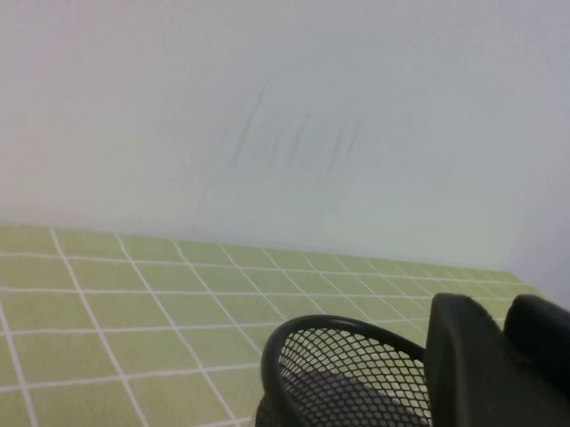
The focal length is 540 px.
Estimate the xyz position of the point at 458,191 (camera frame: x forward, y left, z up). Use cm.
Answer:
(62.3, -20.5, 3.3)

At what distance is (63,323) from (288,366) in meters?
0.168

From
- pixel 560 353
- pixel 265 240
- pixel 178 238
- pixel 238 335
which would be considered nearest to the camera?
pixel 560 353

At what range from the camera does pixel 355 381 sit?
0.206m

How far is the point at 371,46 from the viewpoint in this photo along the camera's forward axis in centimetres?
46.5

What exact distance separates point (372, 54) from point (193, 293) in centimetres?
25.6

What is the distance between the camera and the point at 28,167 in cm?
37.0

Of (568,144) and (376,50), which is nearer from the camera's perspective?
(376,50)

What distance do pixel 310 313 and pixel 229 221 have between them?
11.5 centimetres

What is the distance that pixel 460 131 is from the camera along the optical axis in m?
0.573

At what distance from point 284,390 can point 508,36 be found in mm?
506

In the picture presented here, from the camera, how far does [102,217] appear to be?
16.33 inches

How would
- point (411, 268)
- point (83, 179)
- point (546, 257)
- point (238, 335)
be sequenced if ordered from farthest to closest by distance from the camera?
point (546, 257) > point (411, 268) > point (83, 179) > point (238, 335)

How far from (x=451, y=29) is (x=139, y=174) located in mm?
312

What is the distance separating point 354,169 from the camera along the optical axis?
0.524 metres

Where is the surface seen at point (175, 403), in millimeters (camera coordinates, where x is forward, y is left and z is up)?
(277, 53, -94)

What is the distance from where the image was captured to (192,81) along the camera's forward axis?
39.9cm

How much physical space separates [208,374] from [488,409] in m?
0.257

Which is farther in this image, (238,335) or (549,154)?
(549,154)

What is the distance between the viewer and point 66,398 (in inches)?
10.01

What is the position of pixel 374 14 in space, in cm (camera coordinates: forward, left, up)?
(45.0, -7.9, 17.1)

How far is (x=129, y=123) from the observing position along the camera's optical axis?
0.390 metres

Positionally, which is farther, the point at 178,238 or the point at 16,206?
the point at 178,238
